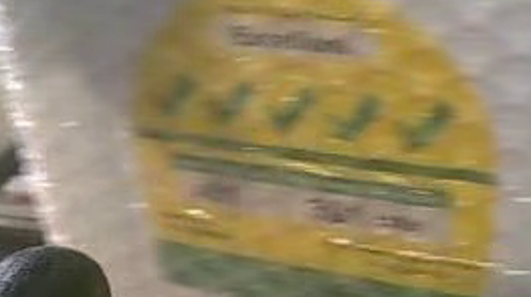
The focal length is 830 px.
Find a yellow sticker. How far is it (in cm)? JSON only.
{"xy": [317, 150], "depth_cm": 16.5}
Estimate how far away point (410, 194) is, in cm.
16.3
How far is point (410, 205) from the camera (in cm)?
16.4
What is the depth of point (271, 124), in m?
0.17
